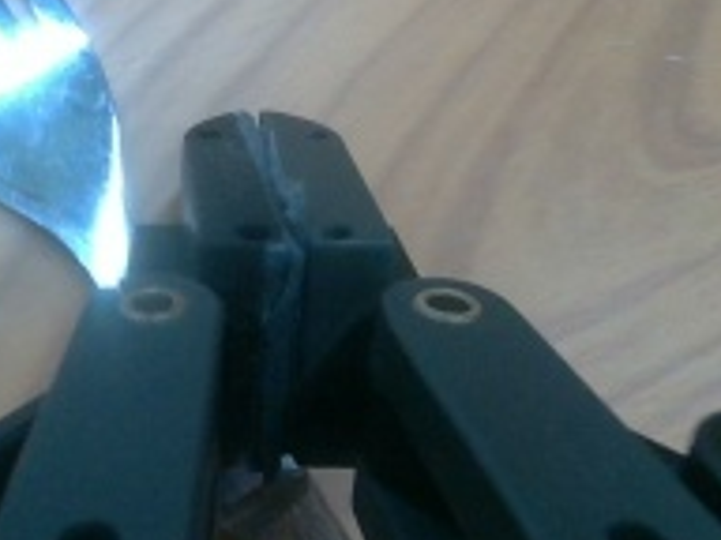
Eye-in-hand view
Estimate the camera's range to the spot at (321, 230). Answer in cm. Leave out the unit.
8.3
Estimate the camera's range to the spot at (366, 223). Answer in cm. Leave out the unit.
8.5
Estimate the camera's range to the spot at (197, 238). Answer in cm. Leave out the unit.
8.1
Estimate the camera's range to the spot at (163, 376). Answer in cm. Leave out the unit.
6.7
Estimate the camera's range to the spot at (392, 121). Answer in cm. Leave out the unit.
11.7
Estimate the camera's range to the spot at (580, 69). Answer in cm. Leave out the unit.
12.9
